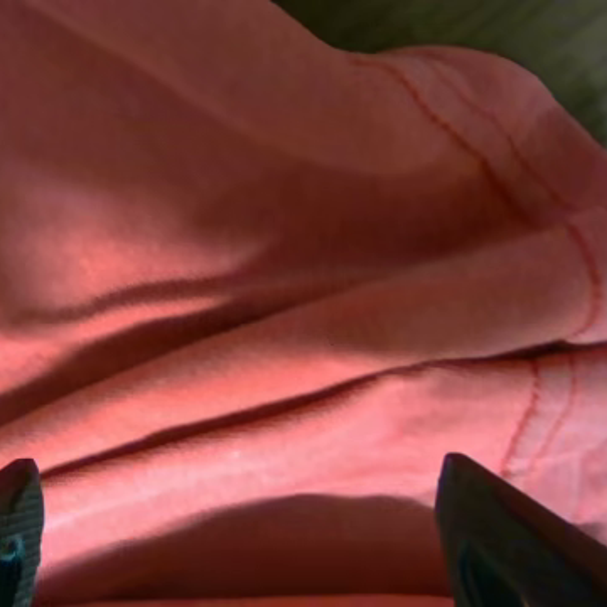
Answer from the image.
### How far is the cloth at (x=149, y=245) from the fingertips, broken down into sideways, up-down and forward-back, in mm? Format: JSON Count right and up and forward as positive.
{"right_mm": -17, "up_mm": 37, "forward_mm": 30}

